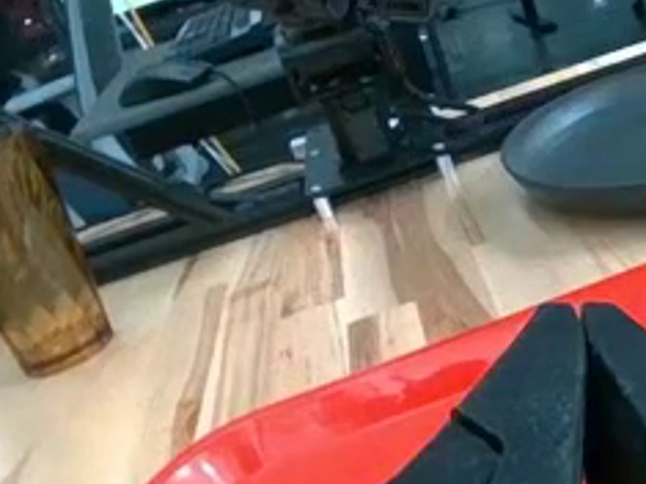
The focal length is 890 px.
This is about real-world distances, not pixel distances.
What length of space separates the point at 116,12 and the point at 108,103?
134.4 centimetres

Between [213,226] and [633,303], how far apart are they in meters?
0.436

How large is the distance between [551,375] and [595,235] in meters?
0.492

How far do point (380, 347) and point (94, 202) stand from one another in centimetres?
46.9

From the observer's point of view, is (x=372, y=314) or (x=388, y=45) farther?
(x=388, y=45)

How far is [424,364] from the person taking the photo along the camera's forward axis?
0.450 meters

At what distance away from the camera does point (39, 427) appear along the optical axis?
1.954 feet

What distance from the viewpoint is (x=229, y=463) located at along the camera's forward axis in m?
0.450

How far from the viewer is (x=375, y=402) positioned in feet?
1.478

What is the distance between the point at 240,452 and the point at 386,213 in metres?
0.309

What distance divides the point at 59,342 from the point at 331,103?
0.278 metres

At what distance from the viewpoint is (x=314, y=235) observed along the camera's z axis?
732 mm

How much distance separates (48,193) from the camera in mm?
664

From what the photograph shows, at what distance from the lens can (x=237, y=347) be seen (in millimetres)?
598

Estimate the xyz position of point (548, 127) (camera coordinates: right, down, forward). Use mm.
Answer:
(178, -90, 686)

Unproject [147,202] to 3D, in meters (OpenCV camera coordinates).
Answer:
(-0.141, -0.034, 0.782)

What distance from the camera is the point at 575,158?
649 mm

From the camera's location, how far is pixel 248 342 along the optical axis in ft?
1.953

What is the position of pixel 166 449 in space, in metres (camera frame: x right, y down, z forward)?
(-0.080, 0.110, 0.511)

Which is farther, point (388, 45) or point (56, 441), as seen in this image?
point (388, 45)
